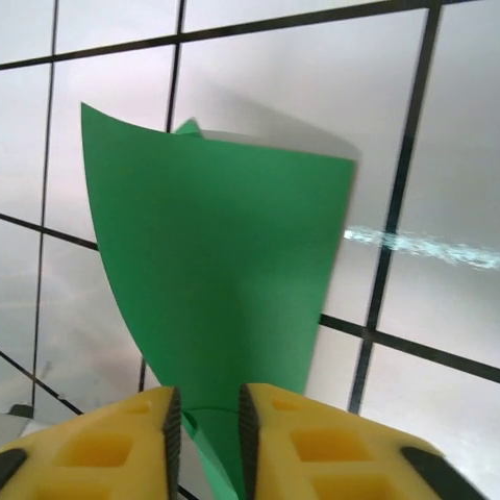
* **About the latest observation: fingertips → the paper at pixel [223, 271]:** 68 mm
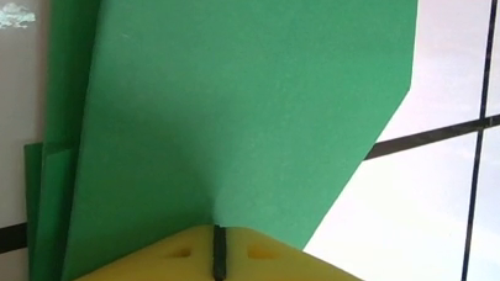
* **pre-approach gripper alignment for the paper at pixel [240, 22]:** 3 mm right and 43 mm up
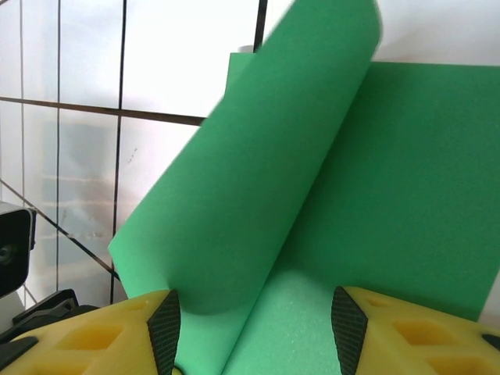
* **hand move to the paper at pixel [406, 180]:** 39 mm right, 39 mm up and 6 mm forward
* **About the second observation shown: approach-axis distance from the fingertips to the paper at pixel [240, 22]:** 11 mm
